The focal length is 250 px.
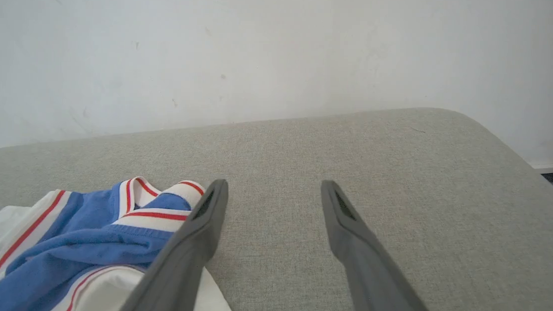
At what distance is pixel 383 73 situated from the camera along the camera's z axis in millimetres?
509

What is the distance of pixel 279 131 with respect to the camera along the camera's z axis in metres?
0.397

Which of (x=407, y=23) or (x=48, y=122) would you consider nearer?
(x=407, y=23)

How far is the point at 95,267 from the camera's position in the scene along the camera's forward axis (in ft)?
0.589

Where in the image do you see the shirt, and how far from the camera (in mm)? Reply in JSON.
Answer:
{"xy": [57, 246], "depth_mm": 183}

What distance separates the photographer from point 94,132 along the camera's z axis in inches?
23.86

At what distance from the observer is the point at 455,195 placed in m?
0.265

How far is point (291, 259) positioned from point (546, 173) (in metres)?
0.856

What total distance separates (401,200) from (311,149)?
13.2cm

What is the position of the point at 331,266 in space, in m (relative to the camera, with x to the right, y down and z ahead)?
(0.047, 0.094, 0.209)

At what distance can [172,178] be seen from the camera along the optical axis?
12.34 inches

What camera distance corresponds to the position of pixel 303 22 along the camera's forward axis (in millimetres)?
448

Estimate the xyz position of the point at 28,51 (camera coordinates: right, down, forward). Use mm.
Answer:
(-511, -215, 476)

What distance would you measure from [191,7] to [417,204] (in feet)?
1.536

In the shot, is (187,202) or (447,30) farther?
(447,30)

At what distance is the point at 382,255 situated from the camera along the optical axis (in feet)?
0.234

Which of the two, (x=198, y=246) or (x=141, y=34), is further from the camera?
(x=141, y=34)

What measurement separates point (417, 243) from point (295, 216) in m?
0.115
